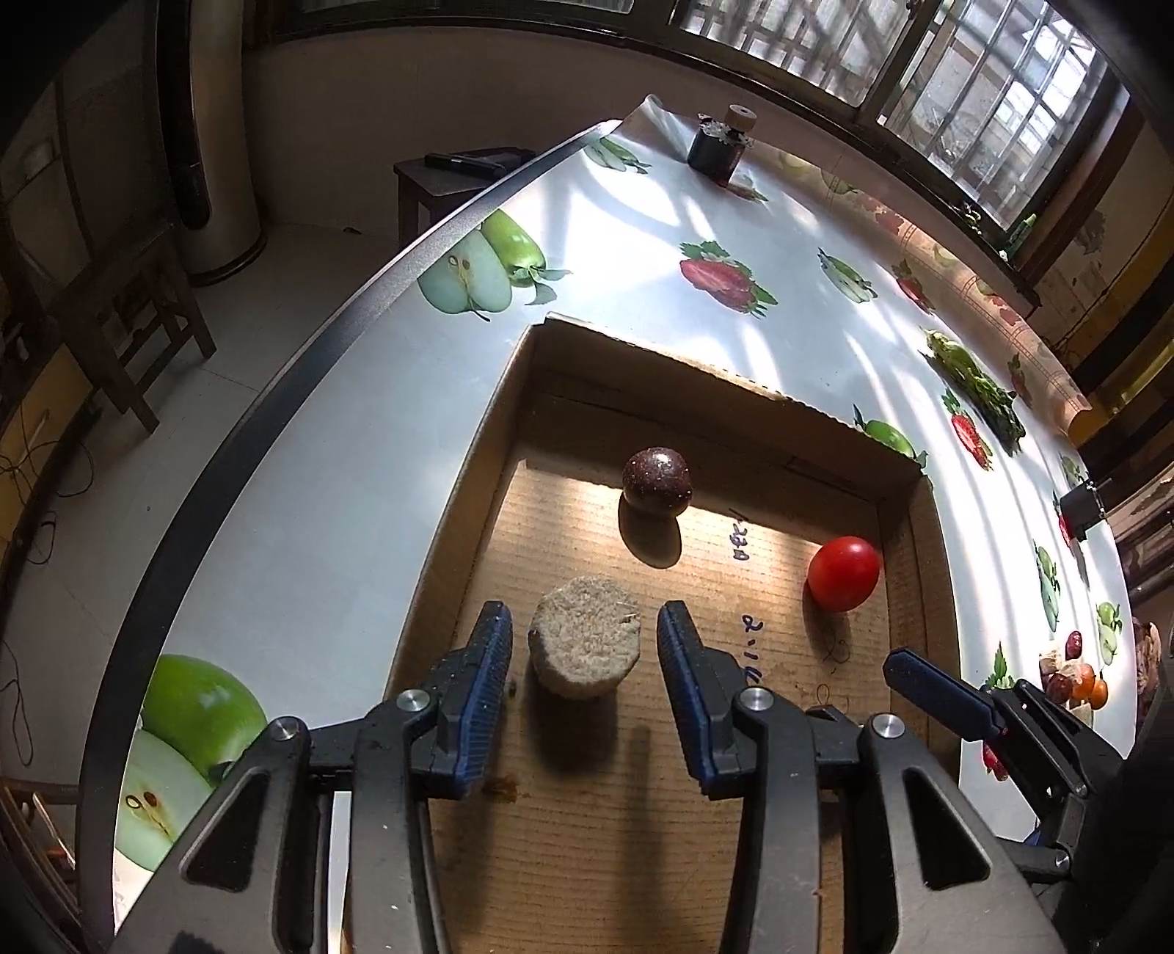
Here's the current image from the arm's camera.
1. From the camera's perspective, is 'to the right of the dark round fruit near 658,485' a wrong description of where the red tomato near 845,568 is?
no
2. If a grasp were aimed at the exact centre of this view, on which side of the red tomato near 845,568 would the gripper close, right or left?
left
